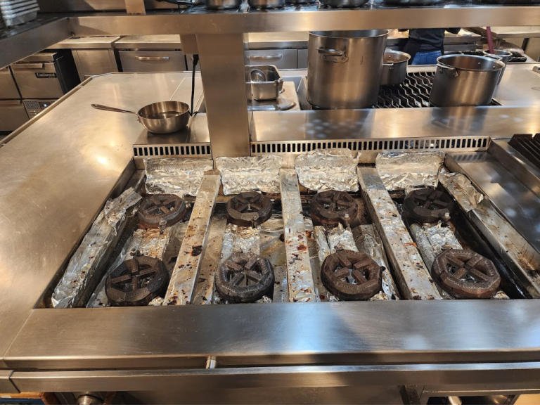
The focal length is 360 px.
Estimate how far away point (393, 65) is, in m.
1.87
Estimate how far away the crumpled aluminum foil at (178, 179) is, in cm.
133.3
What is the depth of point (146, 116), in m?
1.46
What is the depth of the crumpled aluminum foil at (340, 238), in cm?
109.0
